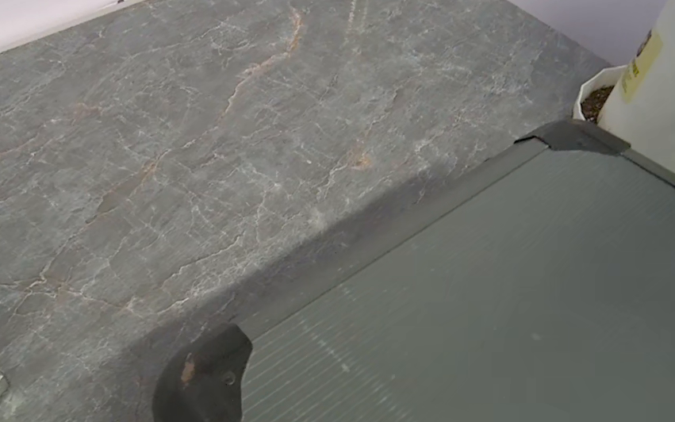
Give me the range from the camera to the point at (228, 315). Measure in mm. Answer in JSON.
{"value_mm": 357}
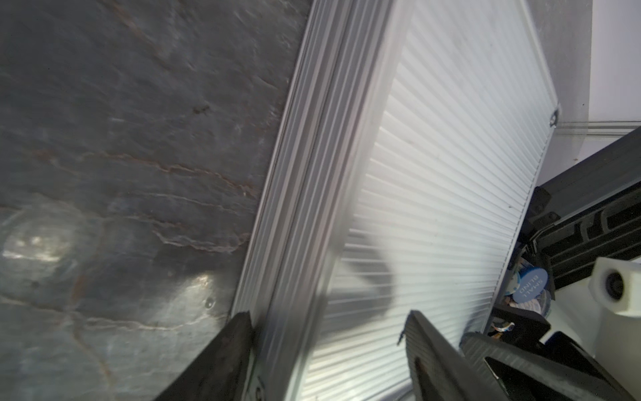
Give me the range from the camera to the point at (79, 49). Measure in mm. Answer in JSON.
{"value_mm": 75}
